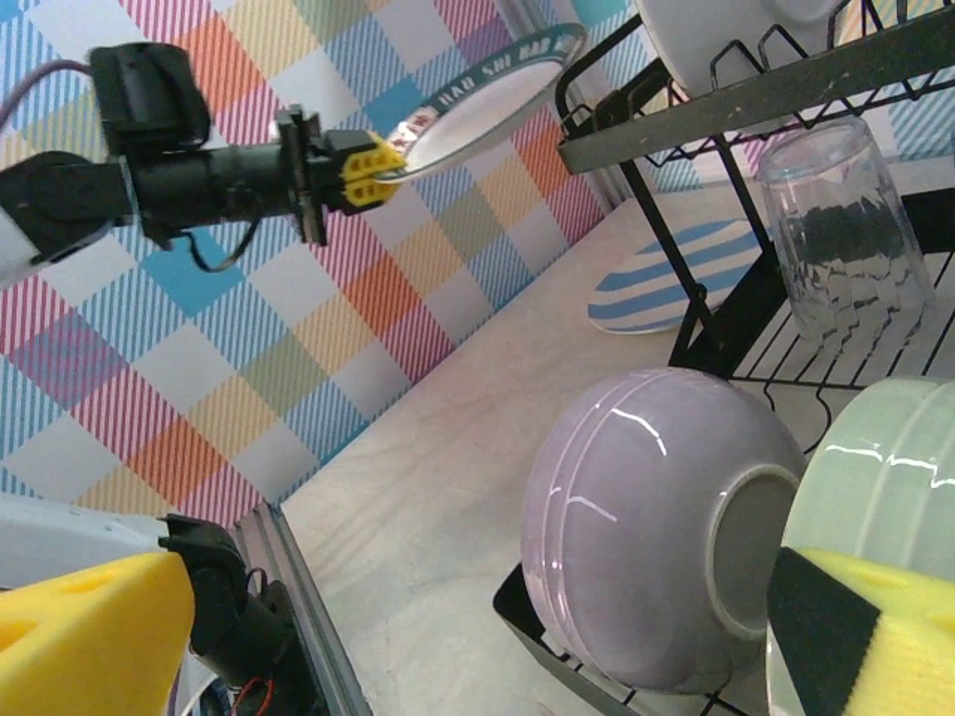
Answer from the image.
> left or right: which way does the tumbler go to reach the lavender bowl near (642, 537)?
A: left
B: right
A
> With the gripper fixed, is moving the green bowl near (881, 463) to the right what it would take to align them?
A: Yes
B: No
B
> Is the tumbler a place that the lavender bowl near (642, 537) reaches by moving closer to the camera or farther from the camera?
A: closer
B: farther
B
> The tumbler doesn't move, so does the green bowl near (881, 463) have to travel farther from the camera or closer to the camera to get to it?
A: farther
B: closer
A
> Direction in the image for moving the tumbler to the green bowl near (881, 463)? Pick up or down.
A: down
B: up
A
